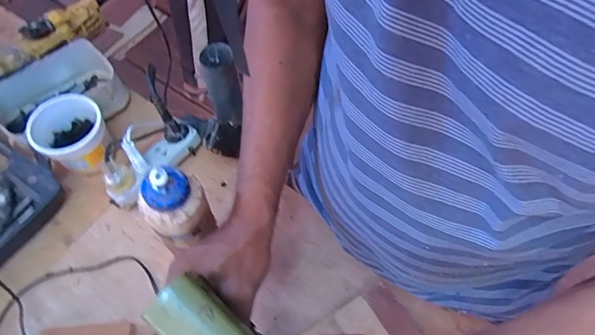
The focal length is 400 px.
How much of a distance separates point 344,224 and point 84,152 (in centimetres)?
36.5

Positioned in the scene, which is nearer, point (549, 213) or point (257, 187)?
point (549, 213)

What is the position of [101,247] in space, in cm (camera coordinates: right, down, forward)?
(-26.0, 10.7, 52.6)

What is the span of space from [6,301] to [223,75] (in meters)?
0.390

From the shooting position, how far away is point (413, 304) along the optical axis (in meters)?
0.489

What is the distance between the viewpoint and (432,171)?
26.1cm

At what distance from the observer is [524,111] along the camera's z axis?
19.2 cm

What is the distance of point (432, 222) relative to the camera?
0.278 m

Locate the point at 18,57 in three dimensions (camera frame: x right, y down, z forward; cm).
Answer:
(-42.4, -16.4, 62.6)

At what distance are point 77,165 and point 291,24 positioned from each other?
0.365 meters

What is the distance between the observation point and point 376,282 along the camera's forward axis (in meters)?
0.501

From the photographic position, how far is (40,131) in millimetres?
548

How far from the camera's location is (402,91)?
236 mm

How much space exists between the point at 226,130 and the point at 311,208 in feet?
0.524

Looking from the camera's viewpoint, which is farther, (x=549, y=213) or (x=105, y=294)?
(x=105, y=294)

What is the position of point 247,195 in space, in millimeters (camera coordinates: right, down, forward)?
(-46, 27, 367)

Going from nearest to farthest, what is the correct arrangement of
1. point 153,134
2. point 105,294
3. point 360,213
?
point 360,213, point 105,294, point 153,134

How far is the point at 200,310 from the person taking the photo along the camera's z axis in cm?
28.1

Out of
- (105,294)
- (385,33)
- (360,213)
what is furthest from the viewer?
(105,294)

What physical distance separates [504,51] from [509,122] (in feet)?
0.112

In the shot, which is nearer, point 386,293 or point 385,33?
point 385,33

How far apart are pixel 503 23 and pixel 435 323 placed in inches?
15.65

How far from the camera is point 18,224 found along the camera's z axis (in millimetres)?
521
